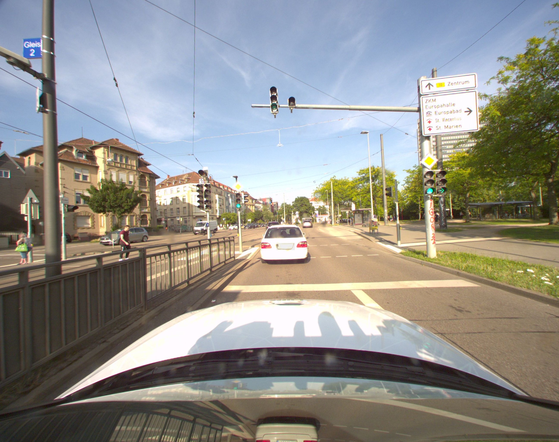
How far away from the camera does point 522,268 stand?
5200 mm

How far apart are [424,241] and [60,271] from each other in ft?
45.6

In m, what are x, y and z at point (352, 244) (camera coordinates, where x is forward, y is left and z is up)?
(12.97, -4.29, -1.51)

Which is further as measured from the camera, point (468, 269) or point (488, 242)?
point (488, 242)

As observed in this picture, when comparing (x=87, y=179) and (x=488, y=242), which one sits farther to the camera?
(x=87, y=179)

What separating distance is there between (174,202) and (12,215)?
31.7m

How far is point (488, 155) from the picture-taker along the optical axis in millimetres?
12048

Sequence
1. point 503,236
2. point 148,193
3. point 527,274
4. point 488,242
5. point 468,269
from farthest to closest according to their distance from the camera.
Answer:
point 148,193 → point 503,236 → point 488,242 → point 468,269 → point 527,274

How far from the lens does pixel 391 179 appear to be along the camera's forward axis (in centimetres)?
3806

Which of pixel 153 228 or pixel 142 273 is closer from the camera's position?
pixel 142 273

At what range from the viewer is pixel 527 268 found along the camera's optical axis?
523 centimetres

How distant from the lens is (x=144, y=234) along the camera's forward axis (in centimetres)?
2178

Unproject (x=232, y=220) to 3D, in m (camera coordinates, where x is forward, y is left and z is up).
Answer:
(69.16, 16.71, -0.24)

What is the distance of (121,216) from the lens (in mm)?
30904

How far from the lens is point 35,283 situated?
5.99ft

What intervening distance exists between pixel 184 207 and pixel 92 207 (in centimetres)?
3561

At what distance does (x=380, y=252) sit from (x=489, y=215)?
4639 centimetres

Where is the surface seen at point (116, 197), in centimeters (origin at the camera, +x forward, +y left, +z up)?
(2901, 2314, 308)

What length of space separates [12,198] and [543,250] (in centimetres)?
7480

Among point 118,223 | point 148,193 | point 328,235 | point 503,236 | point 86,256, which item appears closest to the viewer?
point 86,256

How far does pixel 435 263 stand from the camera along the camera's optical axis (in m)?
6.58

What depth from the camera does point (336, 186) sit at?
56.5 metres

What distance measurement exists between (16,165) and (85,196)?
3440cm
